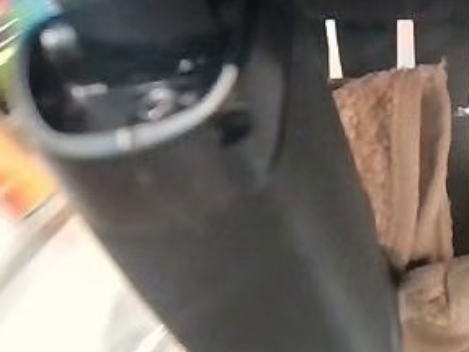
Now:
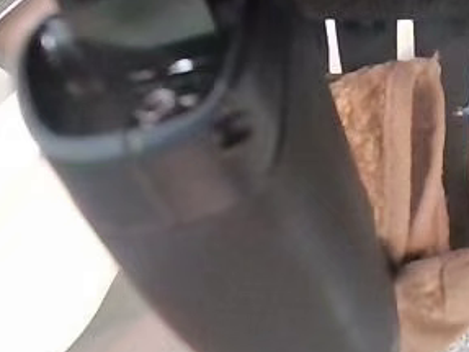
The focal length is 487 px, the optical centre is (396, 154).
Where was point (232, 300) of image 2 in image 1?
on the gripper
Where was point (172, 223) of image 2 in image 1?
on the gripper
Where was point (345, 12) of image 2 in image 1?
on the gripper
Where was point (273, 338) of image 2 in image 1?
on the gripper
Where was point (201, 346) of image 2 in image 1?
on the gripper
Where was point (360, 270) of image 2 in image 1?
on the gripper
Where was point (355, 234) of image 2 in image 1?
on the gripper
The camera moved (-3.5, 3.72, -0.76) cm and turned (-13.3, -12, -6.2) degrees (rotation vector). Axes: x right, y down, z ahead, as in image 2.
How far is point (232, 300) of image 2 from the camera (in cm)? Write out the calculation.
In image 1: it moves with the camera, so can't triangulate
Depth ≈ 6.5 cm
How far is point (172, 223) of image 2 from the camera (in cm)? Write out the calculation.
In image 1: it moves with the camera, so can't triangulate
Depth ≈ 5.6 cm
